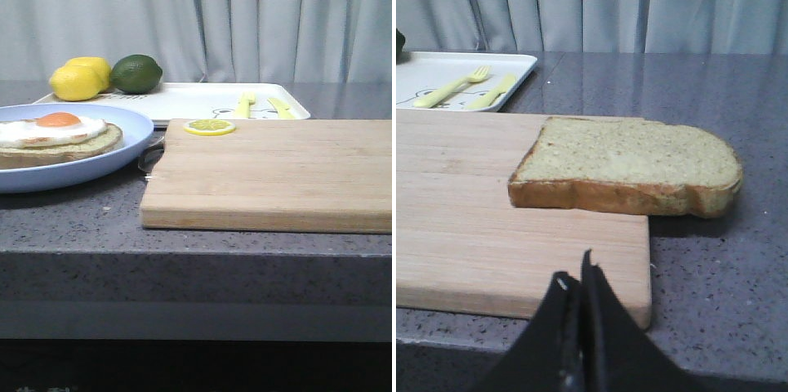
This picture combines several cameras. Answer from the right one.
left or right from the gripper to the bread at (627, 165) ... Right
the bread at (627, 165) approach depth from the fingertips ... 6.1 in
